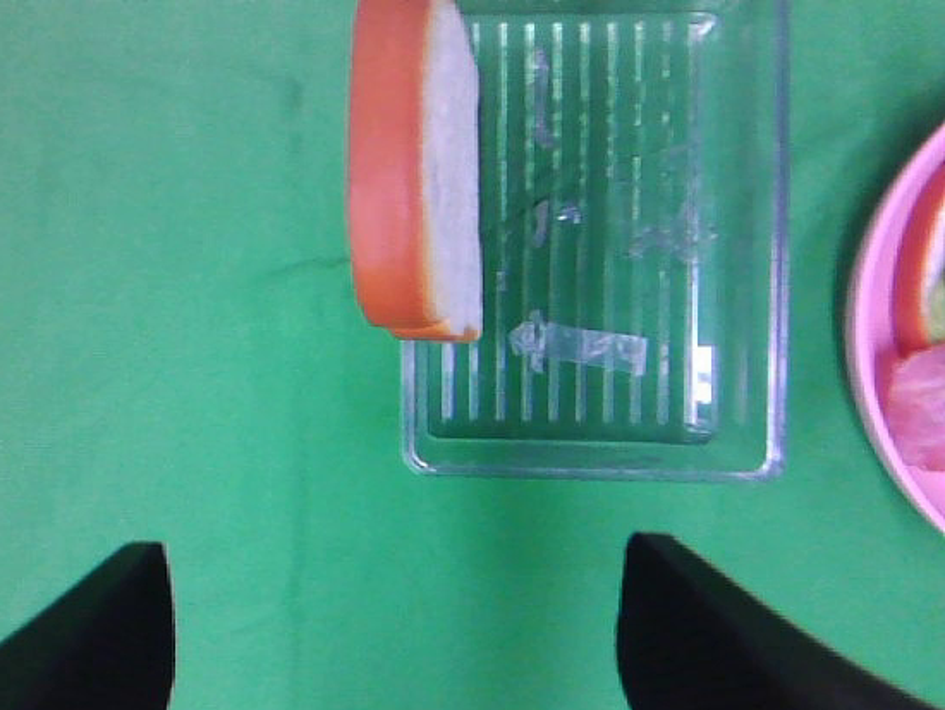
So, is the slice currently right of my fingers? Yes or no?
yes
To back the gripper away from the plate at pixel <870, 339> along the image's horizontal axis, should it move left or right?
left
